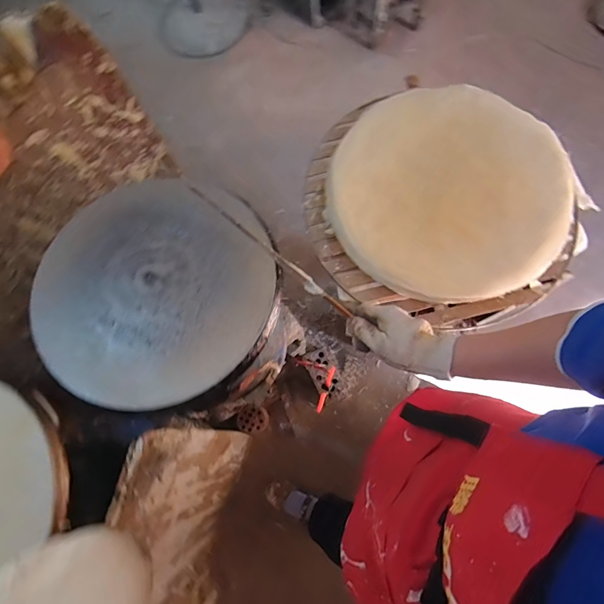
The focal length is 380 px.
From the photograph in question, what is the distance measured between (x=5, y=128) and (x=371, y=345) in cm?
71.0

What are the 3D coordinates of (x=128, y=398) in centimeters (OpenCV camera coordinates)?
(-24.9, 13.8, 54.0)

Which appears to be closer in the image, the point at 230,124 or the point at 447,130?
the point at 447,130

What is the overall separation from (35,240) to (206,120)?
1.578m

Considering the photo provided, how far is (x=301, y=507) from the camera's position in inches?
47.37

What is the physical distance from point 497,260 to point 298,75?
5.744 ft

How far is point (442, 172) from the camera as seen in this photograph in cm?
64.8

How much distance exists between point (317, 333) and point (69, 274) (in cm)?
98.4

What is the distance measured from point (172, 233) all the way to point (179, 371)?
0.226m

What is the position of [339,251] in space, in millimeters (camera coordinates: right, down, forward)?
(65, -89, 660)

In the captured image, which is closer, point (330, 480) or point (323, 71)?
point (330, 480)

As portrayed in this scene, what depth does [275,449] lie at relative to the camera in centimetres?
133.8

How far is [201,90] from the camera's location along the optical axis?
202.4 centimetres

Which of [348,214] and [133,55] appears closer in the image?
[348,214]

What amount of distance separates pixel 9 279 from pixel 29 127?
0.323 m

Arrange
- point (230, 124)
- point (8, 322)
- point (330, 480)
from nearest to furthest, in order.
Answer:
point (8, 322) < point (330, 480) < point (230, 124)

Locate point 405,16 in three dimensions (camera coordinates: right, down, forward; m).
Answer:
(0.549, -1.518, 2.007)

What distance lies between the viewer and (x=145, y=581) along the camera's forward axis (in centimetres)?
32.0

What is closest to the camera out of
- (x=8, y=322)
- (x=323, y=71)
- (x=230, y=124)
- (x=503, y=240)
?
(x=503, y=240)

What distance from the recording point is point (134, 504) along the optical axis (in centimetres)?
62.1

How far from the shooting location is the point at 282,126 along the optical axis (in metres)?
2.088

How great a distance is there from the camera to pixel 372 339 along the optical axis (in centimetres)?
47.9

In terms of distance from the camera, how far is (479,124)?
0.657 meters
